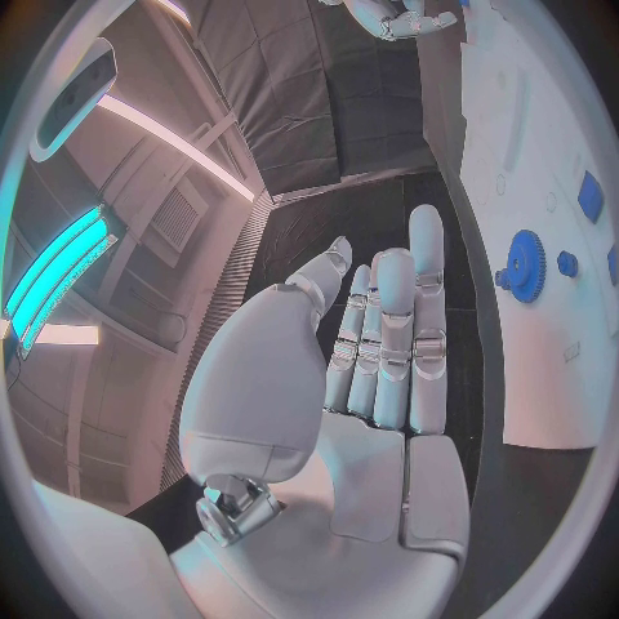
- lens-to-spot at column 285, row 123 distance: 88 centimeters
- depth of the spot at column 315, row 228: 108 centimeters
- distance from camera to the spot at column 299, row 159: 107 centimeters
